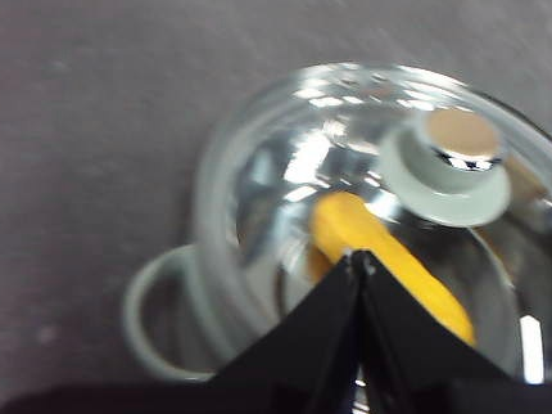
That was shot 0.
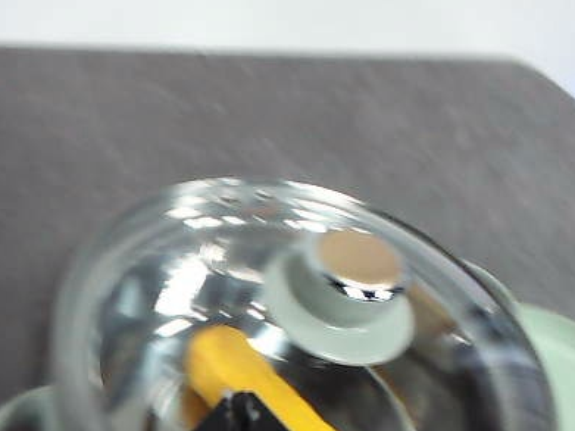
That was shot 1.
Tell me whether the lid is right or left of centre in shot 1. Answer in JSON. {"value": "right"}
